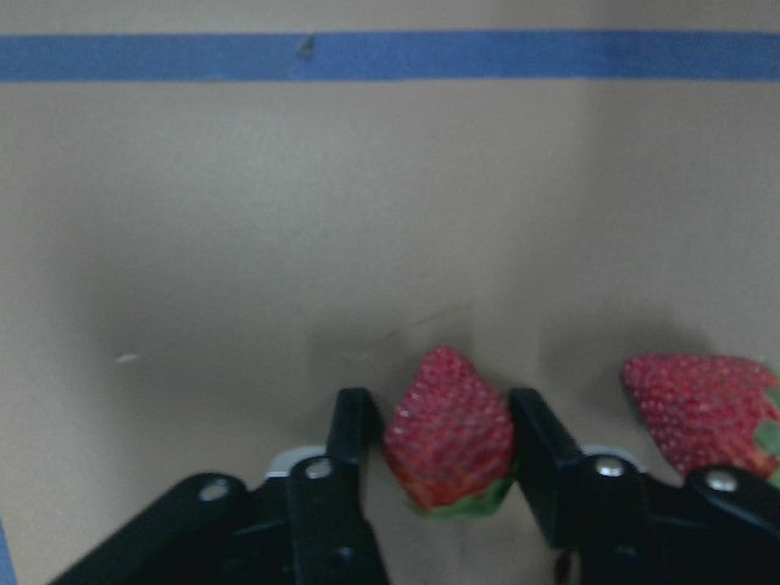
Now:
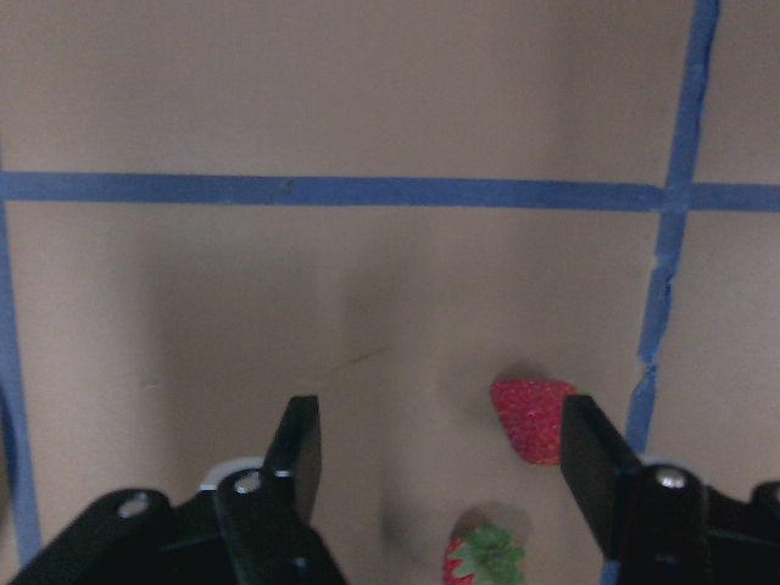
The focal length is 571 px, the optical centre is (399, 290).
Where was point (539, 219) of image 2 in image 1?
[719, 95]
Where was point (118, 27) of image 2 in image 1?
out of view
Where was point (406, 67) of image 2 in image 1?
out of view
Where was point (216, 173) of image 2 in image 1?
[197, 31]
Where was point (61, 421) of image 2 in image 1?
[11, 405]
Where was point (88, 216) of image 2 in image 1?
[14, 107]
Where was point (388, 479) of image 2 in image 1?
hidden
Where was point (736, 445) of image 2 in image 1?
out of view
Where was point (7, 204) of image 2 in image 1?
out of view
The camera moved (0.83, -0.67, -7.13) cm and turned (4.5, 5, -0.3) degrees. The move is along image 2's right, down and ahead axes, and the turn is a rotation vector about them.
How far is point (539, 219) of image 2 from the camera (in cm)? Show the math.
Match in image 1: (719, 95)
Lens distortion: small
With the camera's turn undone = (719, 95) rotated by (-4.5, -5, 0.3) degrees = (651, 152)
Disparity in x = 651 - 539 = 112 px
Pixels from centre = 651 - 399 = 252 px
Depth = (focal length × move right - pixels from centre × move ahead) / disparity = (571 × 0.83 - 252 × (-7.13)) / 112 = (473.93 - (-1796.76)) / 112 = 2270.69 / 112 = 20.3 cm
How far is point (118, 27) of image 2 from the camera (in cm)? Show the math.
Match in image 1: out of view, so can't triangulate
Depth ≈ 18.0 cm
